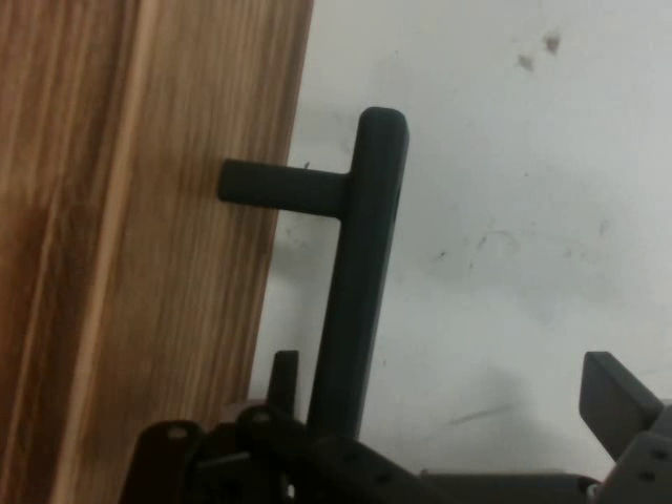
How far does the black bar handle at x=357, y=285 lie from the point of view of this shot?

About 18.3 cm.

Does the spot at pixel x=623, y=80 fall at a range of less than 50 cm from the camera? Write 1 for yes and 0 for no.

1

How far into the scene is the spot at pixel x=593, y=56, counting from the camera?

About 24.2 cm.

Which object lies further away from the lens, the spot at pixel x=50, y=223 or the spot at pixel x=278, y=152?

The spot at pixel x=278, y=152.

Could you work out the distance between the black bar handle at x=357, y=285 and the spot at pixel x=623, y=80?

About 13.7 cm.

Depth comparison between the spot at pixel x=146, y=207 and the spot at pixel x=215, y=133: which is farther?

The spot at pixel x=215, y=133.

